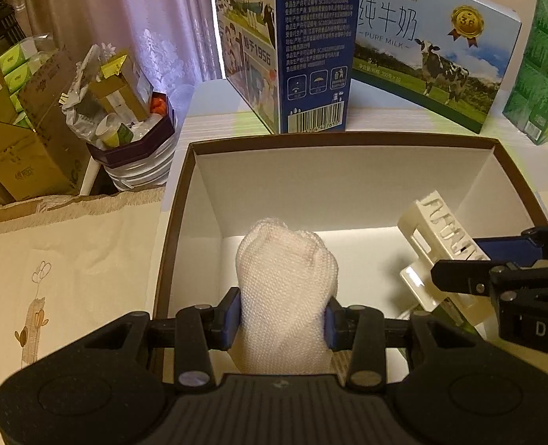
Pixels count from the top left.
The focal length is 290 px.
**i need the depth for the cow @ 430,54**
Approximately 31.9 centimetres

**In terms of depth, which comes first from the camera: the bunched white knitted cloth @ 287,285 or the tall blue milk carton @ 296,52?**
The bunched white knitted cloth

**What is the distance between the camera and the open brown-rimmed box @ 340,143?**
Approximately 19.7 centimetres

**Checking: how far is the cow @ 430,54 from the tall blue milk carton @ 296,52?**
Approximately 21.9 centimetres

